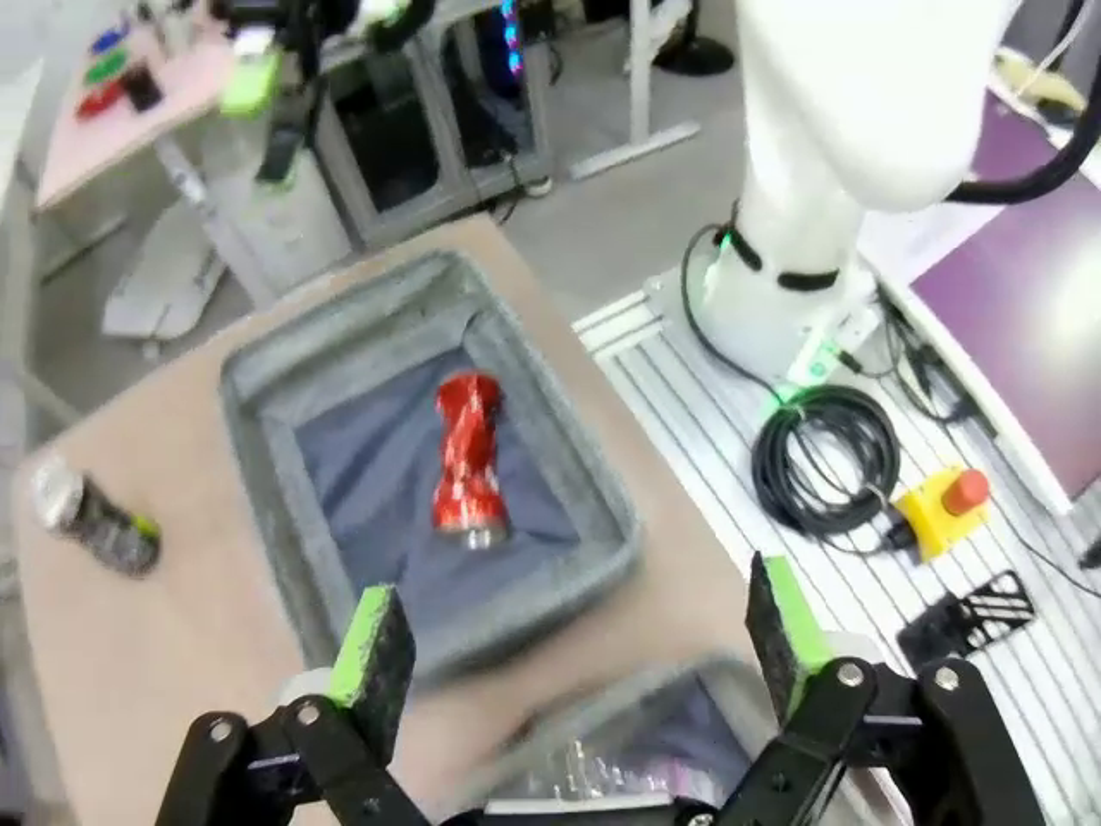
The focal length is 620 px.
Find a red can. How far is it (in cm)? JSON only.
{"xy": [468, 455], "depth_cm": 41.8}
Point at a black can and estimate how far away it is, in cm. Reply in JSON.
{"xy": [95, 522], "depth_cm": 37.0}
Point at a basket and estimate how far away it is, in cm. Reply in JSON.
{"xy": [260, 369], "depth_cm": 45.8}
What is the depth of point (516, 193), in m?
1.765
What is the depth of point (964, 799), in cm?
6.7
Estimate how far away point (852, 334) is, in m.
0.616
